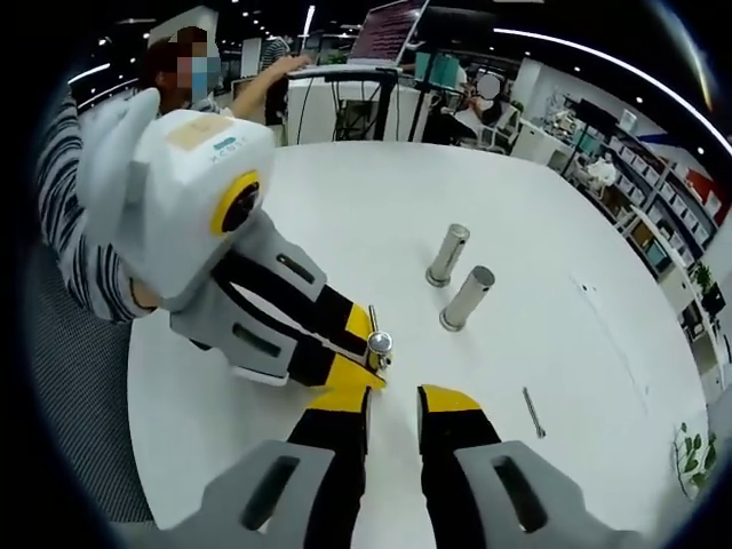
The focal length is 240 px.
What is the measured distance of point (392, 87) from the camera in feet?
1.862

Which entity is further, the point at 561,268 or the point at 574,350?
the point at 561,268

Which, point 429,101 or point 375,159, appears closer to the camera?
point 375,159

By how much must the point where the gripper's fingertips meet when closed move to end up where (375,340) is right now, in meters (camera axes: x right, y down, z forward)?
(-0.007, -0.030, -0.001)

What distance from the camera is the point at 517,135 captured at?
8.134 ft

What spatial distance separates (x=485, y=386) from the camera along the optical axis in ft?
0.571

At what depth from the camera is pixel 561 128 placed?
252.4 centimetres

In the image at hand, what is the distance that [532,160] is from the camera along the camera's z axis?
2423mm

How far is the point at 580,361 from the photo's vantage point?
195mm

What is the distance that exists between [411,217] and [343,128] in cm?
205.3

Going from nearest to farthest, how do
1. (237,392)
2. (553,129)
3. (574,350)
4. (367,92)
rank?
(237,392)
(574,350)
(367,92)
(553,129)

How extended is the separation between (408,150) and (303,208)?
31.3 centimetres

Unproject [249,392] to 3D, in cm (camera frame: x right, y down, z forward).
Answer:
(-9.6, 8.3, 14.4)

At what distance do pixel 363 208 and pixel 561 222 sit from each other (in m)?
0.427

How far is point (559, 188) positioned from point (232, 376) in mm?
902

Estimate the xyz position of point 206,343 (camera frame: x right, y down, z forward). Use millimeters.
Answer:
(-78, 29, 84)

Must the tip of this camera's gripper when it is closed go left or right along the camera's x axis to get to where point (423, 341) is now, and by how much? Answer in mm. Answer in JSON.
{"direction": "right", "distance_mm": 32}

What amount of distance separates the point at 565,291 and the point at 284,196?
413 millimetres

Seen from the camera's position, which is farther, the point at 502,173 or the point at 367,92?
the point at 367,92

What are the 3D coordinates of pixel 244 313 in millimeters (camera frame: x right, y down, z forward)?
(-66, 17, 103)

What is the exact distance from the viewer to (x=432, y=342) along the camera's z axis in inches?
7.70

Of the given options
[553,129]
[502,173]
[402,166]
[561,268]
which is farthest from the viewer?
[553,129]

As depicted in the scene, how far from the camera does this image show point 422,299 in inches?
8.78

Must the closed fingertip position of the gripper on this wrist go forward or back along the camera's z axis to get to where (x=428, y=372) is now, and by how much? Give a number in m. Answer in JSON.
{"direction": "forward", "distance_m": 0.052}

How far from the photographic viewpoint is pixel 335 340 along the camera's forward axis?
0.141 metres

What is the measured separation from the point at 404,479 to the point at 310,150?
509mm

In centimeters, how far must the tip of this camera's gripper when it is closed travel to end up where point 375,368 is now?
2.0
